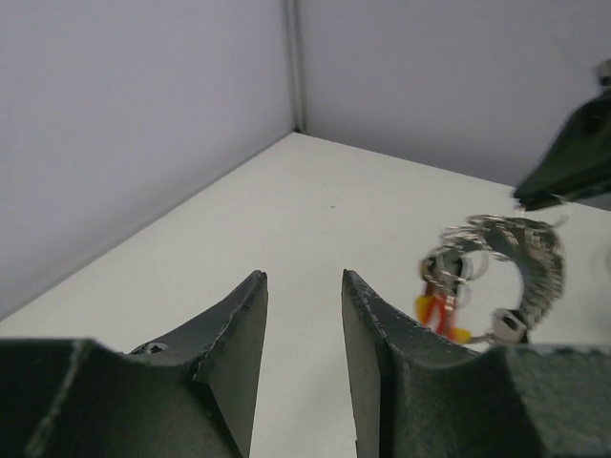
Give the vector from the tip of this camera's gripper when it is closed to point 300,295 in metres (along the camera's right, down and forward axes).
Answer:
(-0.008, 0.070, 0.380)

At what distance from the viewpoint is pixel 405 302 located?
505 millimetres

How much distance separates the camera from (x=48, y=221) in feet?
1.86

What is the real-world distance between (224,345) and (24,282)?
0.65m

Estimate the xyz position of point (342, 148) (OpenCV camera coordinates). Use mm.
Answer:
(83, -193, 857)

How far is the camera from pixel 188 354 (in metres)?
0.07

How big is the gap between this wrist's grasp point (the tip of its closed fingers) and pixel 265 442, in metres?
0.31

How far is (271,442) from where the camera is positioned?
38.0 cm

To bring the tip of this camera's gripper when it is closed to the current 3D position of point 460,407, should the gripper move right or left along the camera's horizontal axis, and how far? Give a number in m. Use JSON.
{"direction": "right", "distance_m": 0.018}

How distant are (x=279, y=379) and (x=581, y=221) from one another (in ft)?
1.78

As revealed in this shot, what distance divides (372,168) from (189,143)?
0.37 m

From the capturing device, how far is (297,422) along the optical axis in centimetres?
39.4

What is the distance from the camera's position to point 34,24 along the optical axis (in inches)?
18.76

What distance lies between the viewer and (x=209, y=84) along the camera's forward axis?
2.383 feet

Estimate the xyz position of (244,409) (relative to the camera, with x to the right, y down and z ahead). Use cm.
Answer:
(-1.6, 4.7, 9.8)

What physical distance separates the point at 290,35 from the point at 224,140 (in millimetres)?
290

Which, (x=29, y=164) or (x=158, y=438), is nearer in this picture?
(x=158, y=438)

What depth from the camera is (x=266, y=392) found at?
0.43 meters

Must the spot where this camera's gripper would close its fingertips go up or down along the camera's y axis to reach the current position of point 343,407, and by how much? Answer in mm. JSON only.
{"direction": "down", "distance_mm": 171}

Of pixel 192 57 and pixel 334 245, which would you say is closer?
pixel 334 245

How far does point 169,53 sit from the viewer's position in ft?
2.09

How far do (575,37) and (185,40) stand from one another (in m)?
0.63

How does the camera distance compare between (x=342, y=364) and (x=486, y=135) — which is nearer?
(x=342, y=364)

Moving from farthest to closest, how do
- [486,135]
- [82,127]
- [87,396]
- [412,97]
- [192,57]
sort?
1. [412,97]
2. [486,135]
3. [192,57]
4. [82,127]
5. [87,396]

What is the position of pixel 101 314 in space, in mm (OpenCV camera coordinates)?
(-291, 117, 529)

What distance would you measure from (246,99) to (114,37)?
0.31m

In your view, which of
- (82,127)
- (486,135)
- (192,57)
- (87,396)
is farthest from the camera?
(486,135)
